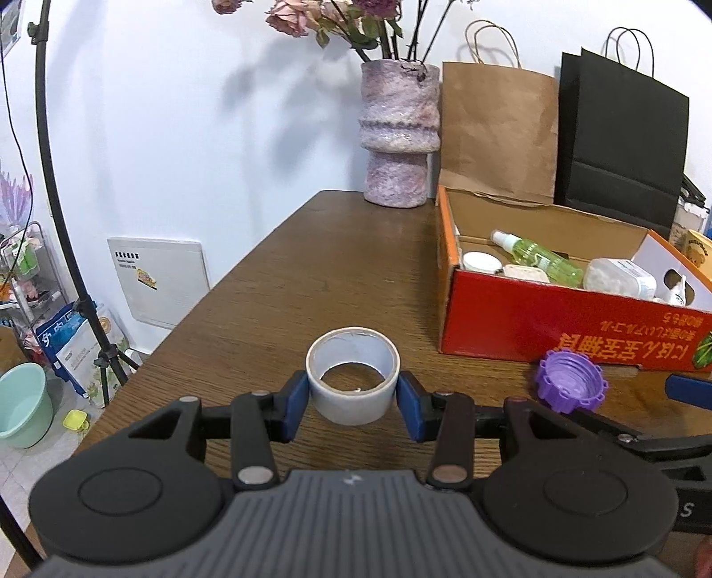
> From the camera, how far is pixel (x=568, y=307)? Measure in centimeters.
Looks like 18.6 centimeters.
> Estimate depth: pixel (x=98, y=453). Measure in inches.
Its depth is about 2.1 inches.
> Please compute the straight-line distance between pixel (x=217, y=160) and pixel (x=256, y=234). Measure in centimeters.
I get 20.2 centimeters.
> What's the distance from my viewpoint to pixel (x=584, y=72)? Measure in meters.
Around 0.329 meters.
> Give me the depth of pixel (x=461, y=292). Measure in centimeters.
19.9 centimeters.
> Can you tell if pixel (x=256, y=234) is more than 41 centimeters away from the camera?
yes
